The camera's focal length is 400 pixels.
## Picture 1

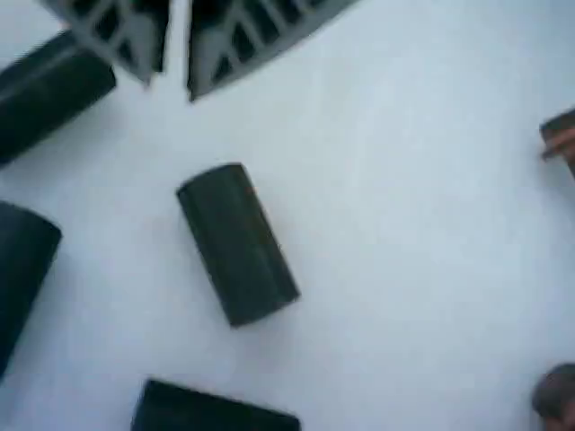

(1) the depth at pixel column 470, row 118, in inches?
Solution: 9.0
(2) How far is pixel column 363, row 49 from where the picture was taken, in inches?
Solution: 8.9
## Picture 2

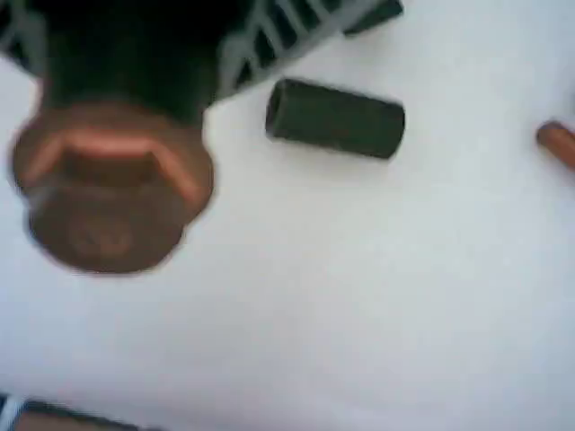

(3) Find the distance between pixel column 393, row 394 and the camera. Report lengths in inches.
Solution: 9.3
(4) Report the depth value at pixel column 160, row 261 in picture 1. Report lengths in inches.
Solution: 10.0
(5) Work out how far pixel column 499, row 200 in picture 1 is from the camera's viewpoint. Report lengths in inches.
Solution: 9.2
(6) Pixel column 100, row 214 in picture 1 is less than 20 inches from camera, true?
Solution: Yep.
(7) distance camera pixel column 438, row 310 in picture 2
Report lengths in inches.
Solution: 9.5
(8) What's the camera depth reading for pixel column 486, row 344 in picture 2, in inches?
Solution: 9.2
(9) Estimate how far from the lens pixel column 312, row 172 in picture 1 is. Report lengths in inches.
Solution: 9.5
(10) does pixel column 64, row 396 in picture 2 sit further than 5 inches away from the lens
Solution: Yep.
